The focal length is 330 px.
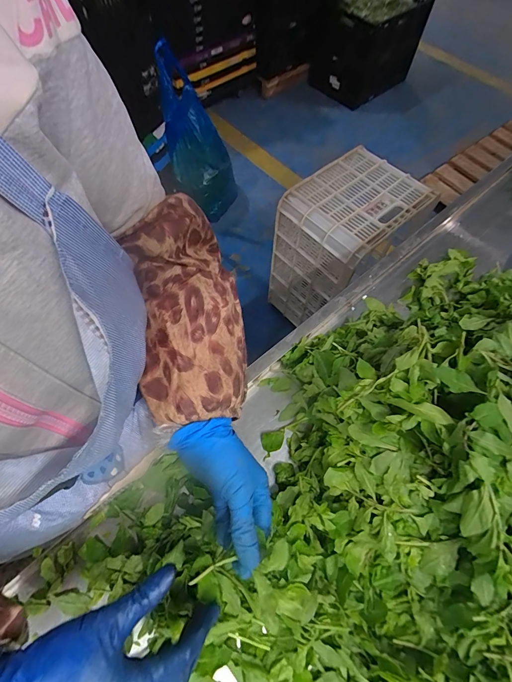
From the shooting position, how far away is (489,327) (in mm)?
366

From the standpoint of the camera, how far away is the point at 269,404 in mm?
441

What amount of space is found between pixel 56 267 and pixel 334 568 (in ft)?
1.17

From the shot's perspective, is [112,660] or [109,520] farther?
[109,520]

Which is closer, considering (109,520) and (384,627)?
(384,627)

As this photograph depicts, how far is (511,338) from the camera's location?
1.102 ft

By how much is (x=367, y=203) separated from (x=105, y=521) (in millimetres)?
971

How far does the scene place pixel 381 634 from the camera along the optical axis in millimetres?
303

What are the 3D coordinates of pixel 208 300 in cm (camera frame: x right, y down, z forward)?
(-4.2, -3.6, 29.0)

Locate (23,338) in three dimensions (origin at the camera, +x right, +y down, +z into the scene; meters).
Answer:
(-0.118, -0.001, 0.167)

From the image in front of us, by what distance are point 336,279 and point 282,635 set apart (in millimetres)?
846

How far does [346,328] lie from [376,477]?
0.691 feet

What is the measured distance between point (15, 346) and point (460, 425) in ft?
1.10

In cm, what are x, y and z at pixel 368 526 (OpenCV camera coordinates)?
(11.1, 18.3, 32.2)

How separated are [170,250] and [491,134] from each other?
7.218ft

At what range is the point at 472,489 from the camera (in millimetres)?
278

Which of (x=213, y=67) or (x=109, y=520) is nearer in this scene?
(x=109, y=520)

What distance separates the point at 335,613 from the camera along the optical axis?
314 millimetres

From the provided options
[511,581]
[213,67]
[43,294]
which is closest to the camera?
[43,294]

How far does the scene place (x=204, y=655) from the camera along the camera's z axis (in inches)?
12.40

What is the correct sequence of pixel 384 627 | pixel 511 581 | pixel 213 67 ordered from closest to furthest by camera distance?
pixel 511 581 < pixel 384 627 < pixel 213 67

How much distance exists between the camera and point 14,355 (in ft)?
0.54

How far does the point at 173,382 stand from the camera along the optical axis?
0.28m
